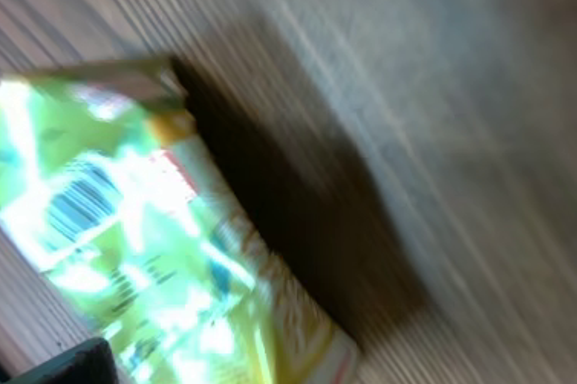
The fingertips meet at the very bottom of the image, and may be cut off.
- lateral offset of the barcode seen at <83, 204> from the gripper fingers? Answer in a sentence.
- The left-right offset of the barcode seen at <83, 204> with respect to the end effector is 0.071 meters left.
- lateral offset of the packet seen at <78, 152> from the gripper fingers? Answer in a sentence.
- The left-right offset of the packet seen at <78, 152> with respect to the end effector is 0.069 meters left.
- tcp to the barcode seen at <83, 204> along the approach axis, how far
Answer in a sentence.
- Looking down the gripper's axis, the fingertips are behind the barcode seen at <83, 204> by 0.044 meters.
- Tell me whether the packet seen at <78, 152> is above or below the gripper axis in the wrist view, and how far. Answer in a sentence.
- The up/down move of the end effector in its own frame that lines it up with the packet seen at <78, 152> is 0.027 meters up.
